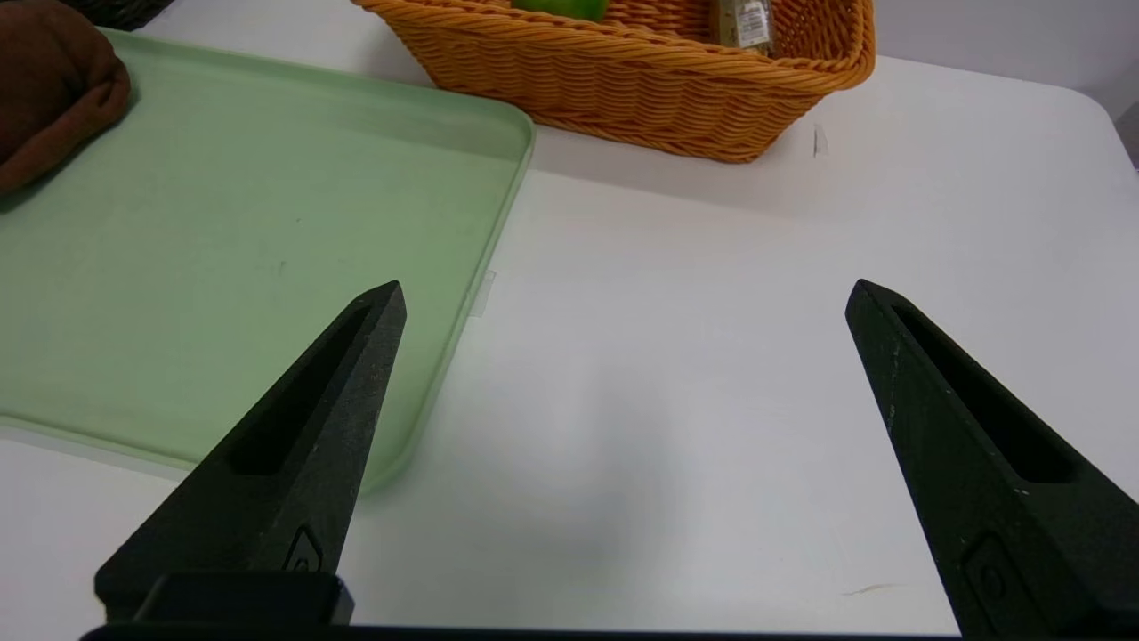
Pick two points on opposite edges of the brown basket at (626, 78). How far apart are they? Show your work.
Real span ≈ 25.7 cm
Opposite edges: (433, 81), (863, 81)
Span in the image = 863 − 433 = 430 px
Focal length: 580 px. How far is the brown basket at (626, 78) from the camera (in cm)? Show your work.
Depth = focal length × real span ÷ span in the image = 580 × 25.7 ÷ 430 = 34.7 cm
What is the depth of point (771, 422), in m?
0.275
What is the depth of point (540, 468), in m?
0.255
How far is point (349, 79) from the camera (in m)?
0.390
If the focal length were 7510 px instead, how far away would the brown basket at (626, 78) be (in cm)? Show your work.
Depth = focal length × real span ÷ span in the image = 7510 × 25.7 ÷ 430 = 448.9 cm
